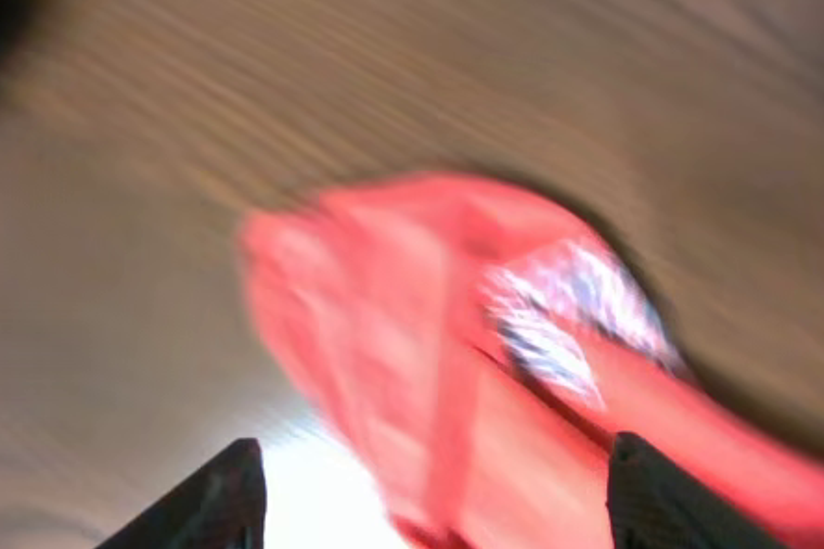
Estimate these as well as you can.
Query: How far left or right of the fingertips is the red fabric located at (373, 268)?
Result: 0.03 metres to the left
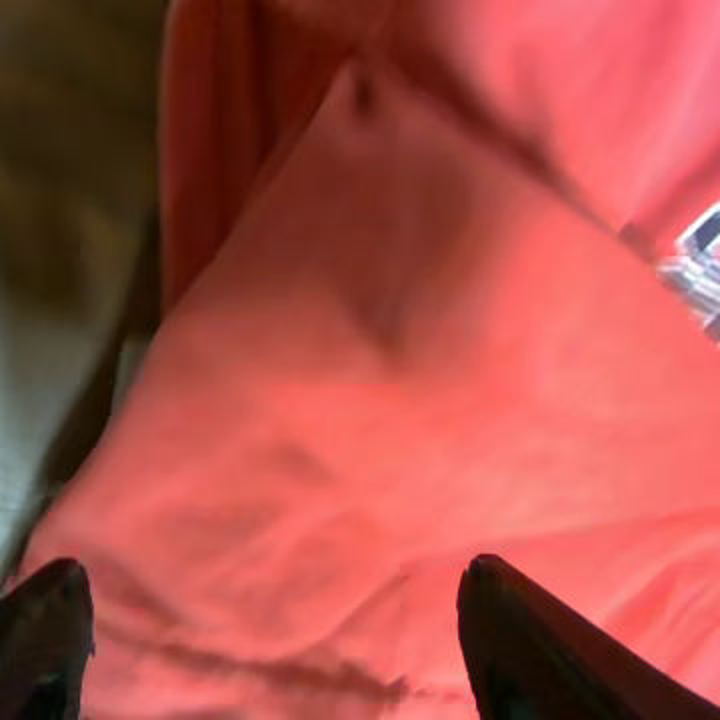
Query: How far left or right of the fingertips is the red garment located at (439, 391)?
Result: 0.04 metres to the right
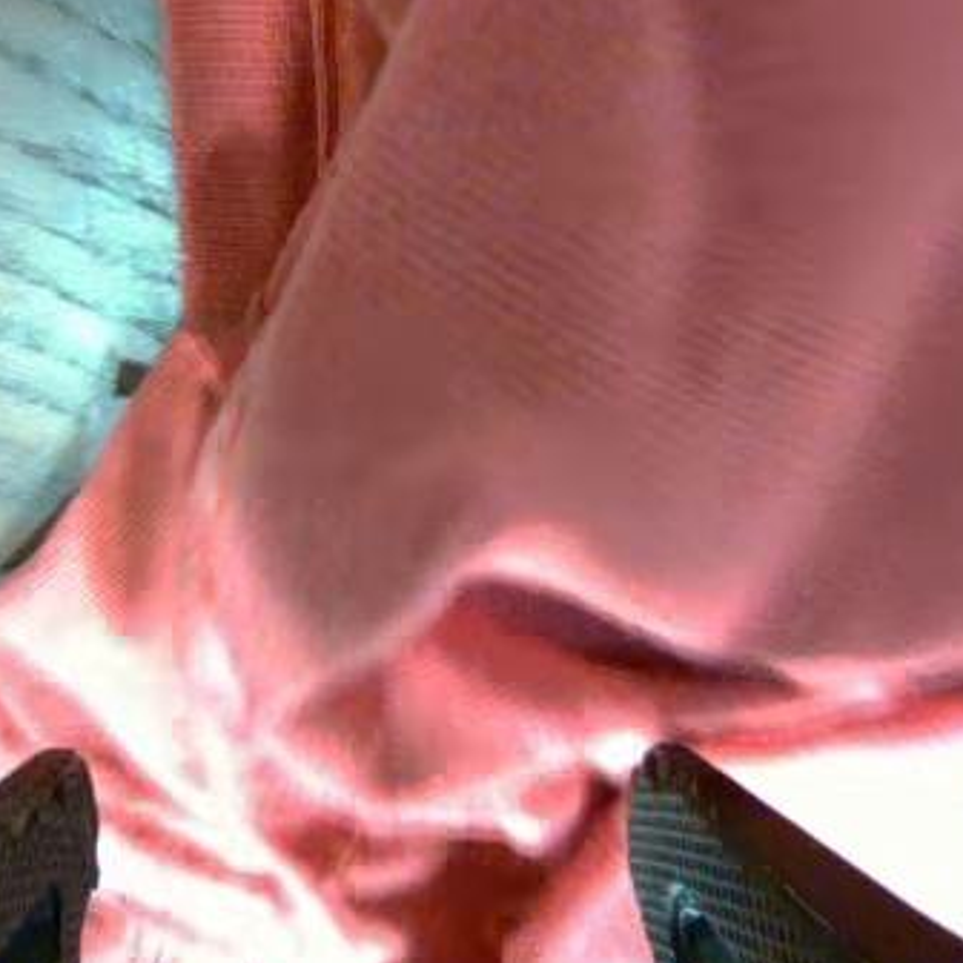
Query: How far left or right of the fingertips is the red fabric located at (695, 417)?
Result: 0.03 metres to the right
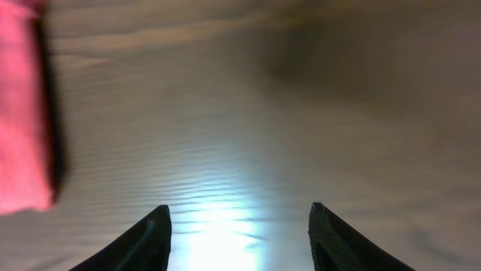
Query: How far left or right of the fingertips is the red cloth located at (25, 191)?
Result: 0.21 metres to the left
